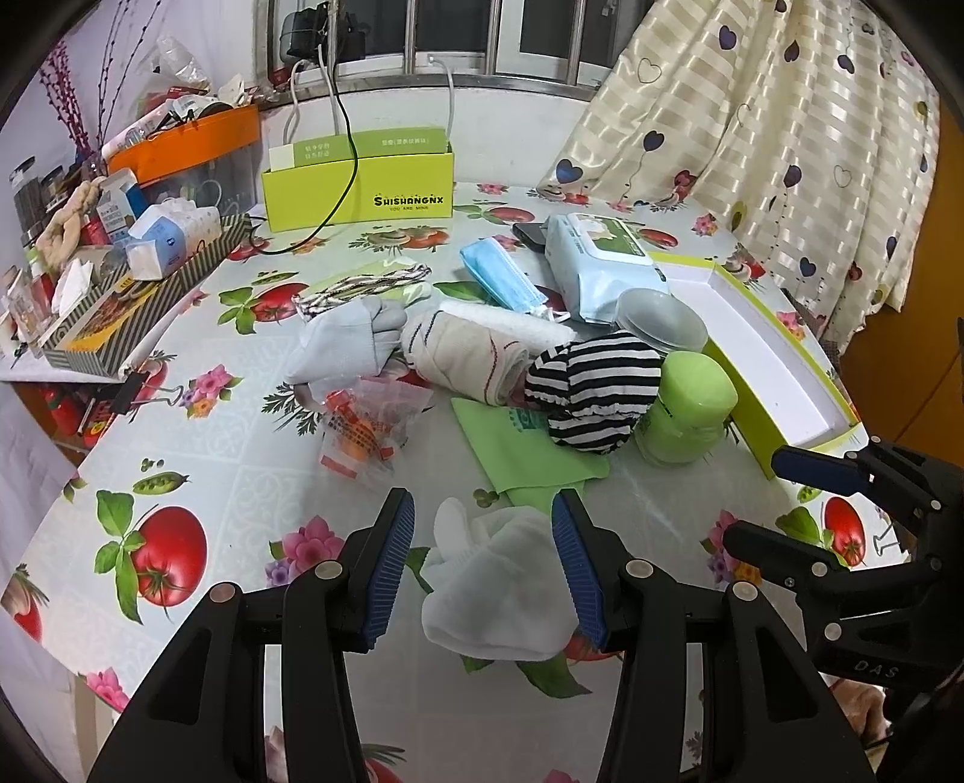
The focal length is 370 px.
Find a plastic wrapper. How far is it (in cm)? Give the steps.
Location: (369, 417)
Opposite edges: (324, 404), (406, 441)
Apparent span = √((406 − 324)² + (441 − 404)²) = 90 px
Physical span ≈ 5.3 cm
Depth = focal length × physical span / apparent span = 370 × 5.3 / 90 = 21.8 cm
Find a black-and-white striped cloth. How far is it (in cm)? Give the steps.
Location: (597, 387)
Opposite edges: (542, 352), (639, 419)
Apparent span = √((639 − 542)² + (419 − 352)²) = 118 px
Physical span ≈ 6.9 cm
Depth = focal length × physical span / apparent span = 370 × 6.9 / 118 = 21.6 cm
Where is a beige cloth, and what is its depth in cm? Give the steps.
Location: (480, 362)
Opposite edges: (403, 331), (519, 378)
Apparent span = √((519 − 403)² + (378 − 331)²) = 125 px
Physical span ≈ 8.0 cm
Depth = focal length × physical span / apparent span = 370 × 8.0 / 125 = 23.7 cm
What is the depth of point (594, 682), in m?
0.133
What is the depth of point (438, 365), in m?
0.225
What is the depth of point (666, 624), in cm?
5.8
